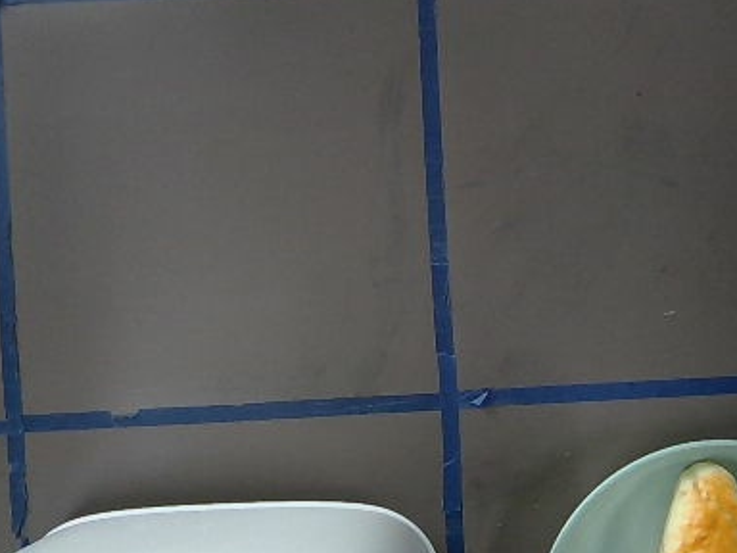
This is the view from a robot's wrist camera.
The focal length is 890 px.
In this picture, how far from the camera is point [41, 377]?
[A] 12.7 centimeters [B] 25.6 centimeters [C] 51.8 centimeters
C
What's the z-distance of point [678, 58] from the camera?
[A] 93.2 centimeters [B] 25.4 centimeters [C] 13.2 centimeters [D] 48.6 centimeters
D
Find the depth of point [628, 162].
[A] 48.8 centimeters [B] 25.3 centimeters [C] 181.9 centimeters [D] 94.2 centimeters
A
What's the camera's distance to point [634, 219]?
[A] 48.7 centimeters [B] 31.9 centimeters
A
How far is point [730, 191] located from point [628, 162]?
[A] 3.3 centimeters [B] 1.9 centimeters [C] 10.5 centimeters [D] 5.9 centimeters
D
